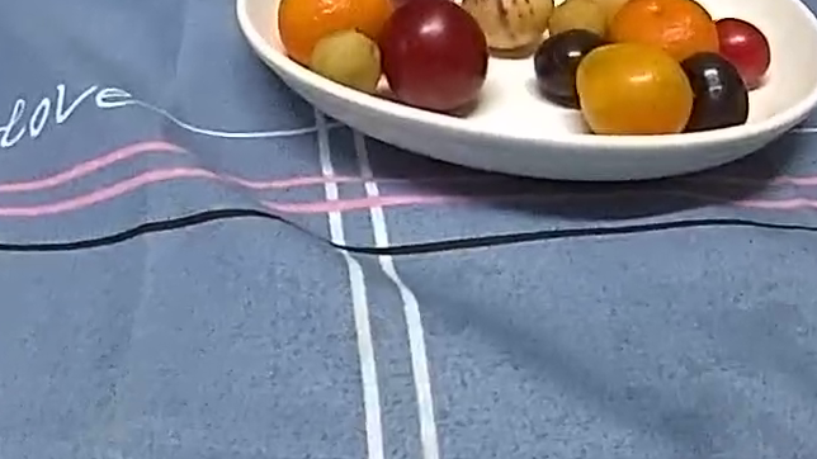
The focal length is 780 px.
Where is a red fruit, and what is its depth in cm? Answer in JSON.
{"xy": [438, 57], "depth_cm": 26.1}
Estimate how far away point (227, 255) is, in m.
0.227
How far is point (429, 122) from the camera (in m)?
0.226
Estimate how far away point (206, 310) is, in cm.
21.6
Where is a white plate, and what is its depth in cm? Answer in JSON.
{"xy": [551, 143], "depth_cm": 21.4}
